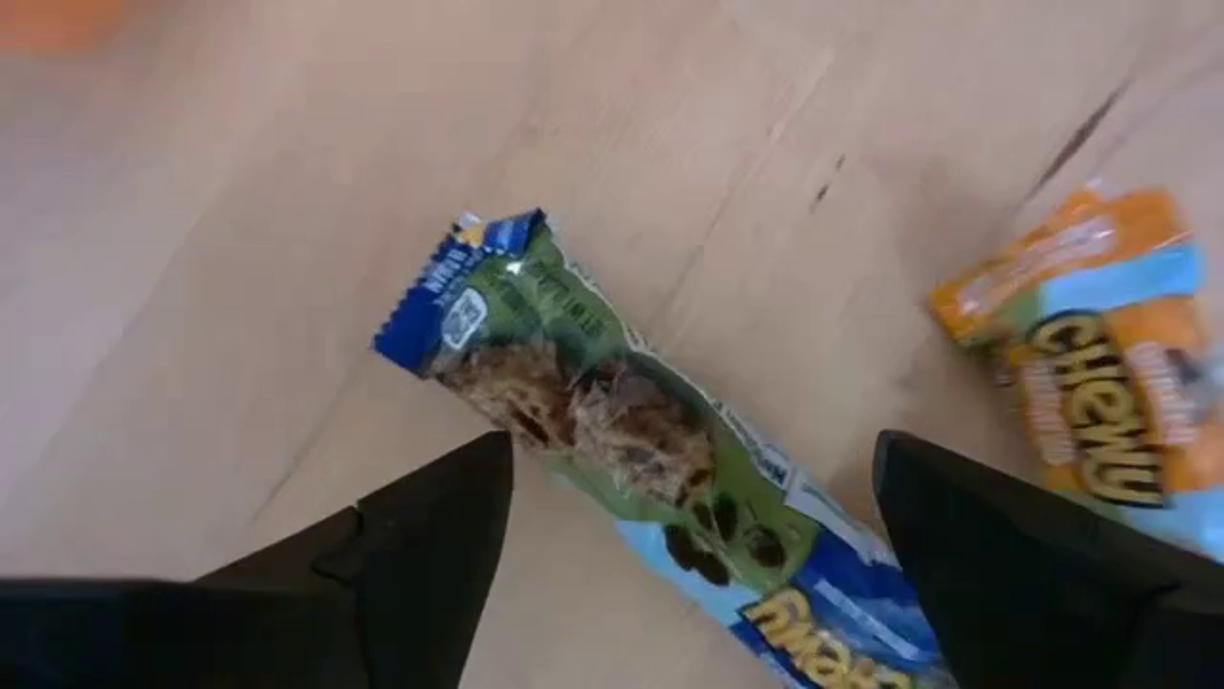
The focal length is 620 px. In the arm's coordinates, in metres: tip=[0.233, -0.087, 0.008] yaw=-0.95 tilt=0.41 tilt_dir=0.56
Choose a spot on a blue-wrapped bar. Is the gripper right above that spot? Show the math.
Blue-wrapped bar: pixel (632, 431)
Where the gripper would land: (674, 459)
Error right in the image ≈ -0.007 m
Error up in the image ≈ 0.005 m
Image right, in the arm's axes = (cos(yaw), sin(yaw)) = (cos(-0.95), sin(-0.95)) = (0.582, -0.813)
Image up, in the arm's axes = (-sin(yaw), cos(yaw)) = (0.813, 0.582)
Move = error right * image right + error up * image up = -0.007 * (0.582, -0.813) + 0.005 * (0.813, 0.582) = (0.000, 0.009) m
Goal = tip + move = (0.233, -0.087) + (0.000, 0.009) = (0.233, -0.078) m
Distance to move = sqrt(0.000^2 + 0.009^2) = 0.009 m
Lined up (within 0.02 m)? 0.009 < 0.02, so yes
